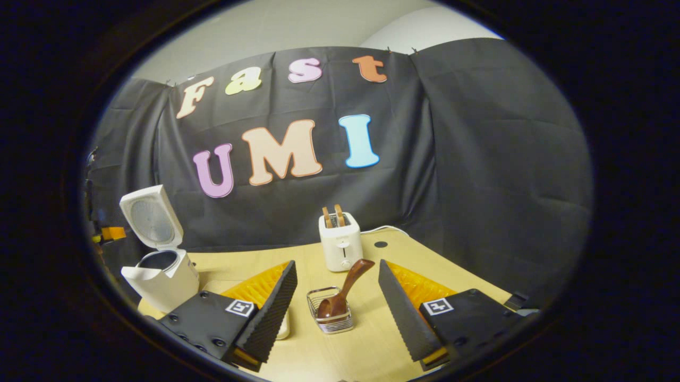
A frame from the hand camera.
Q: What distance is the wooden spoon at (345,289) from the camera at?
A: ~10.9 inches
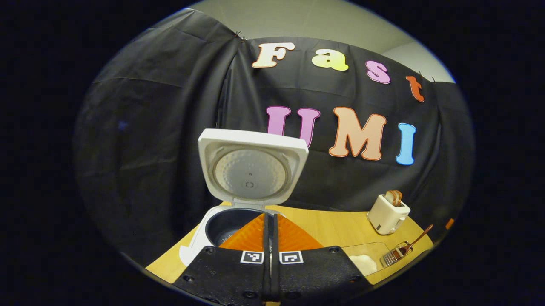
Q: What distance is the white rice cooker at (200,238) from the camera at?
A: ~8.3 inches
